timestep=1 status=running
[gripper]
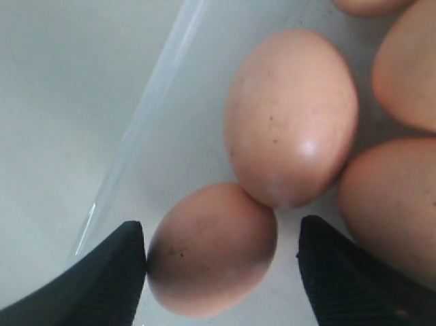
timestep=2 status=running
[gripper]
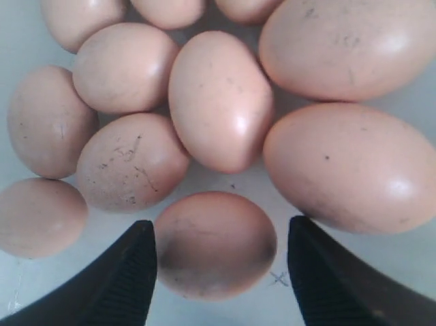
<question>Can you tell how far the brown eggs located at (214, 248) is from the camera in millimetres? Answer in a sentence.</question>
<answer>The brown eggs located at (214, 248) is at a depth of 112 millimeters.</answer>
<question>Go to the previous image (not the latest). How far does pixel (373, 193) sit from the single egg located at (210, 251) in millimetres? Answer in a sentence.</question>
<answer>The actual distance between the single egg located at (210, 251) and pixel (373, 193) is close to 49 millimeters.</answer>
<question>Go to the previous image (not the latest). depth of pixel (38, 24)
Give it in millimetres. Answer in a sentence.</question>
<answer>Pixel (38, 24) appears at a camera distance of 224 millimeters.</answer>
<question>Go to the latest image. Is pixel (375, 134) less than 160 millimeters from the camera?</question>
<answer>yes</answer>
